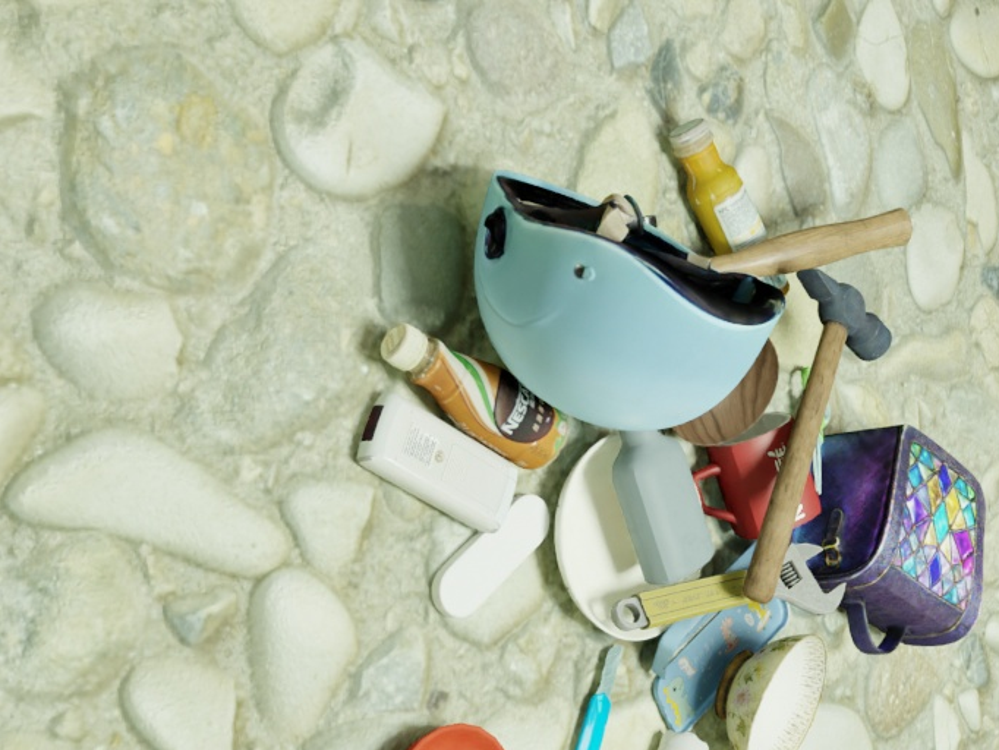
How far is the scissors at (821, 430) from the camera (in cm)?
135.4
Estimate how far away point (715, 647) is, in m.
1.252
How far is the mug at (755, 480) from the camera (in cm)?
127.7
